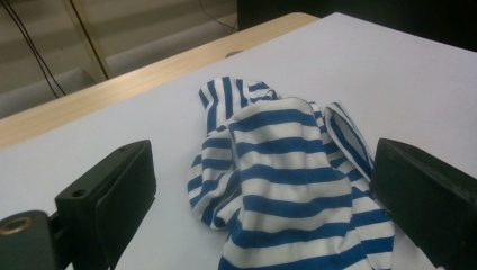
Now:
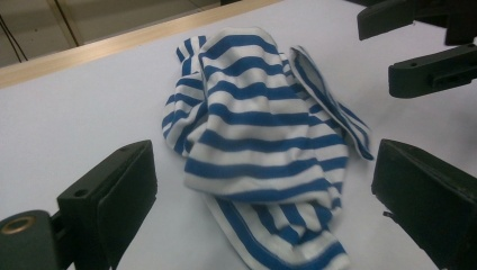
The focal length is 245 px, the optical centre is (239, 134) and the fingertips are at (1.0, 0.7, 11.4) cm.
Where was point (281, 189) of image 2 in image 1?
out of view
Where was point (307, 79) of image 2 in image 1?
[344, 139]
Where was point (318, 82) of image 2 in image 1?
[358, 145]
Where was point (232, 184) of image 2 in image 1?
out of view
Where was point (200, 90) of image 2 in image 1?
[228, 150]
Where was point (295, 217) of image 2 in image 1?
out of view
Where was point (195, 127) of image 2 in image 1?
[224, 202]
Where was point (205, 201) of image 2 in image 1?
out of view
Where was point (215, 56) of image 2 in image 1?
[247, 129]
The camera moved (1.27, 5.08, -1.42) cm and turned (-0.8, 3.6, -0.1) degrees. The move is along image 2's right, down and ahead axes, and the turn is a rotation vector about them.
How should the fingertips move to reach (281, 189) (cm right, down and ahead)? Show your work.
In image 1: out of view, so can't triangulate
Depth by eye ~ 15.0 cm
Right of the camera = (x - centre x) * depth / focal length = (281 - 239) * 15.0 / 245 = 2.6 cm
Down from the camera = (y - centre y) * depth / focal length = (189 - 134) * 15.0 / 245 = 3.4 cm
Offset = (right, down, depth) - fingertips = (2.6, 3.4, 15.0) - (1.0, 0.7, 11.4) = (1.6, 2.7, 3.6) cm
Would closing now pinch that exact spot? no
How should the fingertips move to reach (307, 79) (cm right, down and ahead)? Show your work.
In image 1: (344, 139)
Lens distortion: small
With the camera's turn undone = (344, 139) rotated by (0.8, -3.6, 0.1) degrees = (326, 136)
Shift in y = 136 - 79 = 57 px
Pixels from centre = 136 - 134 = 2 px
Depth = (focal length * move down - pixels from centre * move ahead) / shift = (245 * 5.08 - 2 * (-1.42)) / 57 = (1244.6 - (-2.84)) / 57 = 1247.44 / 57 = 21.9 cm
Right of the camera = (x - centre x) * depth / focal length = (307 - 239) * 21.9 / 245 = 6.1 cm
Down from the camera = (y - centre y) * depth / focal length = (79 - 134) * 21.9 / 245 = -4.9 cm
Offset = (right, down, depth) - fingertips = (6.1, -4.9, 21.9) - (1.0, 0.7, 11.4) = (5.1, -5.6, 10.5) cm
Would closing now pinch that exact spot? no
